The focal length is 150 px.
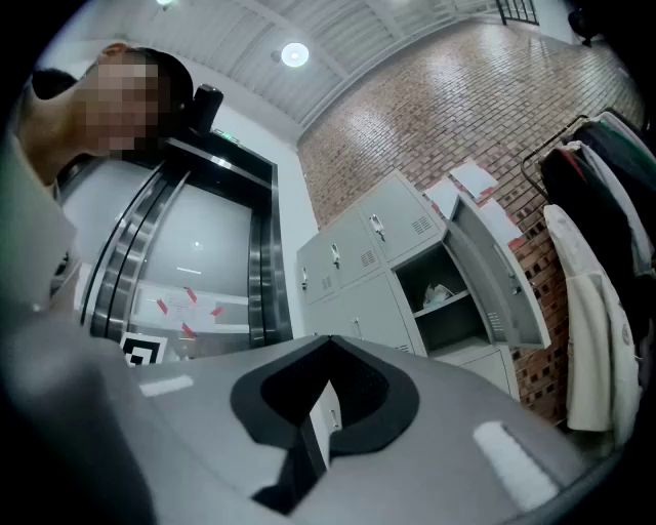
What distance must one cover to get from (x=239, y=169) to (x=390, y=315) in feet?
5.479

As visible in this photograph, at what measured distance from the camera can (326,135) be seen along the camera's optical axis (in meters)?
2.182

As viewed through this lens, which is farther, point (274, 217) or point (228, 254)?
point (274, 217)

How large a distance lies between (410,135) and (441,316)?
60.19 inches

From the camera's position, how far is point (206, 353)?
62.2 cm

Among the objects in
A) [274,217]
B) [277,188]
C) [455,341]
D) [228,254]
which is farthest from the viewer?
[277,188]

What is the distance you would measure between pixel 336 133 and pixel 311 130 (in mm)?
1212

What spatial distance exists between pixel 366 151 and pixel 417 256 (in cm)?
147.3

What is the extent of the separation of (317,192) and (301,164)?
3.526 ft

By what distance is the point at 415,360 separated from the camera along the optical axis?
0.205ft

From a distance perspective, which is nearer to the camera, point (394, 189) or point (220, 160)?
point (394, 189)

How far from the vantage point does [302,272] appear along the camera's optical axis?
106.5cm

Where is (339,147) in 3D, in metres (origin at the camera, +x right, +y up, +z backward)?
(0.135, 1.540, -1.830)

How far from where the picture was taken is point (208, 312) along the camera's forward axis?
742 mm

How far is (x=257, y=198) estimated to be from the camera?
1.463 metres

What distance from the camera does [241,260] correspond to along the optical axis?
1.069 meters

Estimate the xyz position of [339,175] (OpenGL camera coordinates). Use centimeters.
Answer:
(11.7, 99.6, -168.9)

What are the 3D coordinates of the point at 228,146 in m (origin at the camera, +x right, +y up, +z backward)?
(-1.137, 1.278, -1.312)

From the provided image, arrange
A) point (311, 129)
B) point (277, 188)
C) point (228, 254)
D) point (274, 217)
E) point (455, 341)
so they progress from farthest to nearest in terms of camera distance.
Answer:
point (311, 129) → point (277, 188) → point (274, 217) → point (228, 254) → point (455, 341)

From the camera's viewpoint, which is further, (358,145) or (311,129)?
(311,129)

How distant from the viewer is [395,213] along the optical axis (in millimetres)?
686

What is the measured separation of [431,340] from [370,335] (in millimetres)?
395

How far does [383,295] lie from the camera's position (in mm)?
638
